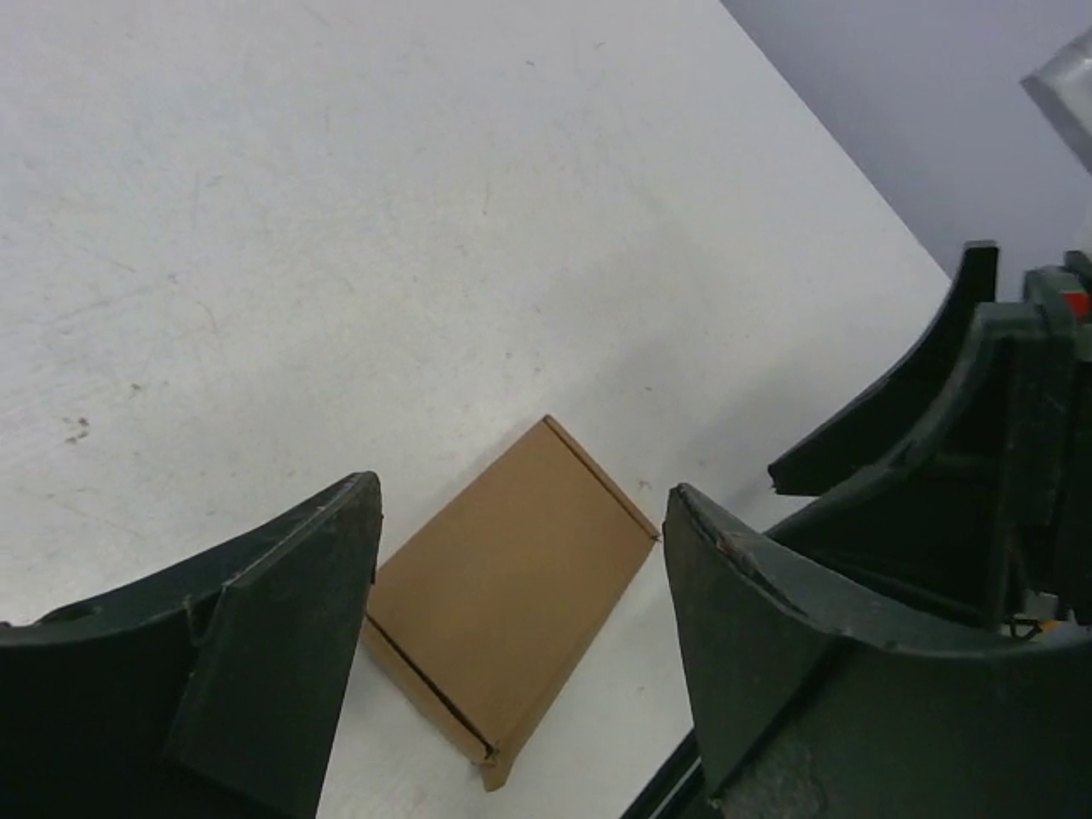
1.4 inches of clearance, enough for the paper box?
Nope
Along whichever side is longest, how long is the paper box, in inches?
5.3
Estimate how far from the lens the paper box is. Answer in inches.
11.6
